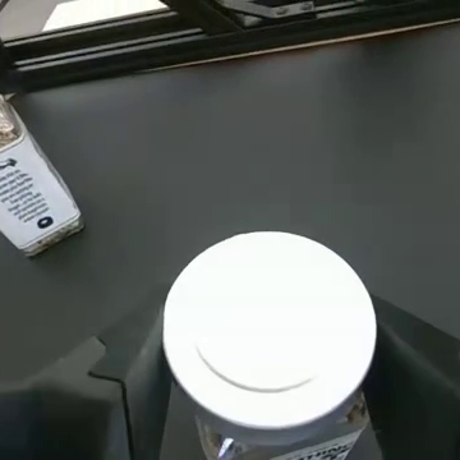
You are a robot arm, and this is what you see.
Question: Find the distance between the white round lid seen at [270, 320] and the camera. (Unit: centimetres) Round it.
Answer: 8 cm

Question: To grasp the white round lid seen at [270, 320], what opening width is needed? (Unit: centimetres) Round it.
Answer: 4 cm

